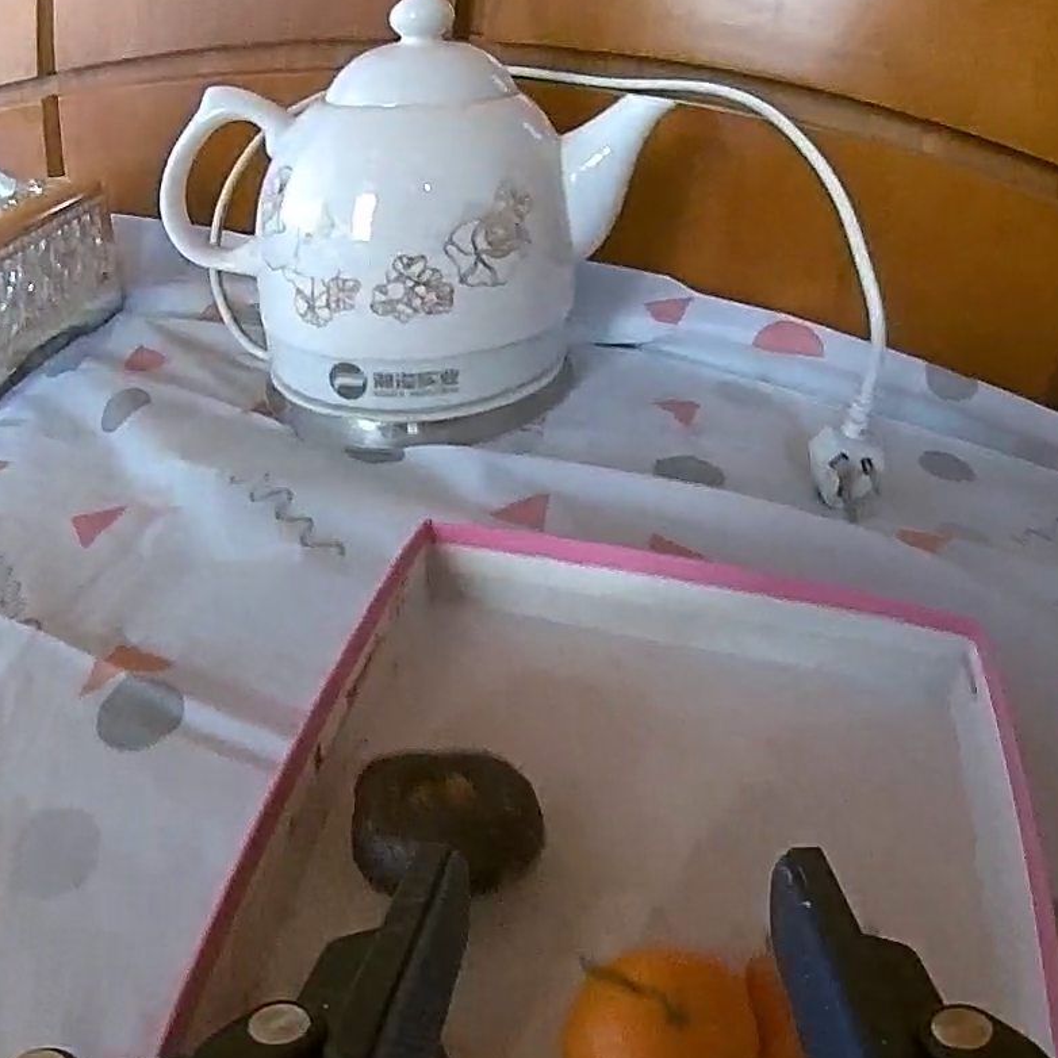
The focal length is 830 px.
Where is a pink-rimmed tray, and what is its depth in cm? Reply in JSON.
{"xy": [702, 590], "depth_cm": 26.1}
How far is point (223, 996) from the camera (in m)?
0.154
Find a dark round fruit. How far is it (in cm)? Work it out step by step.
Location: (447, 813)
Endpoints: (352, 823), (544, 823)
Apparent size = 544 − 352 = 192 px
True size ≈ 4.4 cm
Distance = focal length × true size ÷ apparent size = 830 × 4.4 ÷ 192 = 19.0 cm
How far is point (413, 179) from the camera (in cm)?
27.8
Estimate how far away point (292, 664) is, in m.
0.248
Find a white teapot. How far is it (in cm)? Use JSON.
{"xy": [421, 242], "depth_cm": 28.8}
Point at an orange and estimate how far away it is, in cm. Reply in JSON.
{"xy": [662, 1038], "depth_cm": 14.4}
